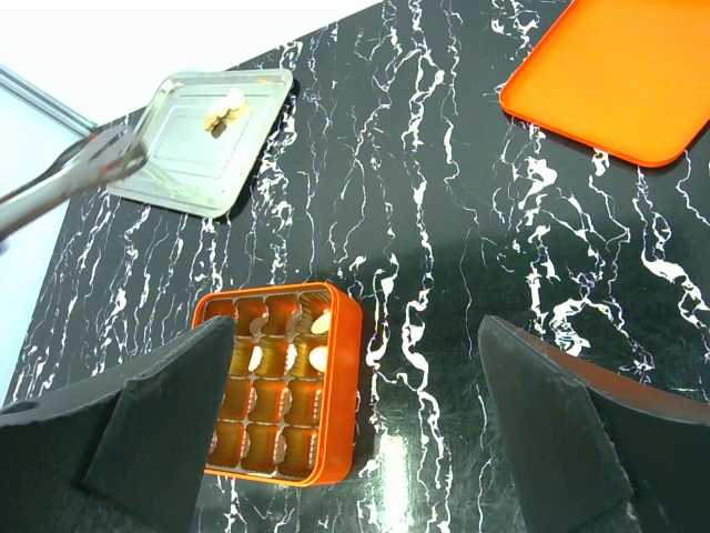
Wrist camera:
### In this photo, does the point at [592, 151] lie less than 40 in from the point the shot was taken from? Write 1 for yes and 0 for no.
1

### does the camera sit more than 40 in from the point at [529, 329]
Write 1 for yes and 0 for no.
0

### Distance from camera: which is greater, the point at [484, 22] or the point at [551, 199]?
point at [484, 22]

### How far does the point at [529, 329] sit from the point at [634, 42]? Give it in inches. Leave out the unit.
12.2

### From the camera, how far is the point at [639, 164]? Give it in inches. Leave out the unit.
15.1

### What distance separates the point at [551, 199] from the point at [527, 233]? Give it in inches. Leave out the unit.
1.6

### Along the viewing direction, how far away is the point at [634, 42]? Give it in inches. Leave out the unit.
16.9

